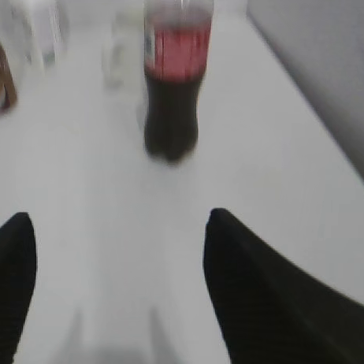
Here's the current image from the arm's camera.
distance left right from fingers to the cola bottle at (178, 80)? (Unit: centimeters)

5.4 cm to the right.

Moving forward 39 cm along where it's aimed, does the hand stay short of the cola bottle at (178, 80)?

Nope.

